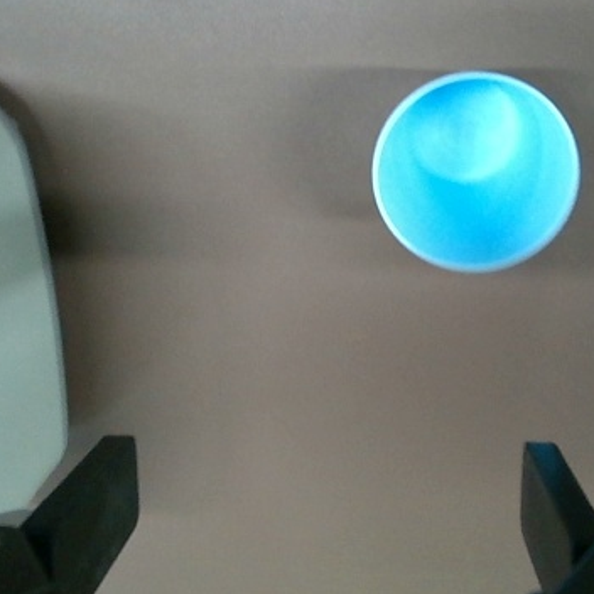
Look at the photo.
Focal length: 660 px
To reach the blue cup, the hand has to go right.
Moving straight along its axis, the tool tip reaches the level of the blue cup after 6.6 inches.
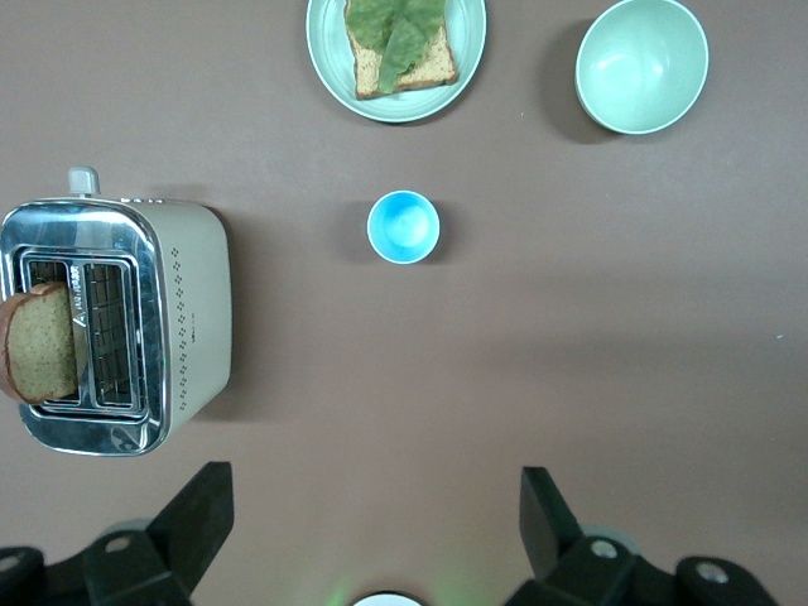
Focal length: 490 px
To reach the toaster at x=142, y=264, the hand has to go left.
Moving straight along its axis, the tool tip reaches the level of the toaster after 11.1 inches.
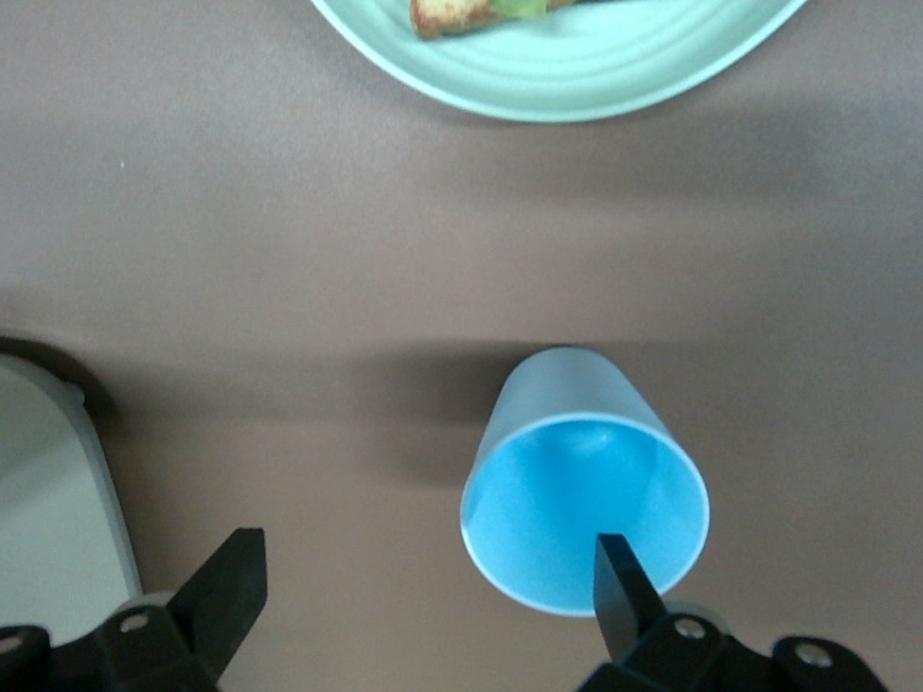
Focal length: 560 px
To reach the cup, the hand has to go right.
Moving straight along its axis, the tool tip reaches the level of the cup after 3.6 inches.
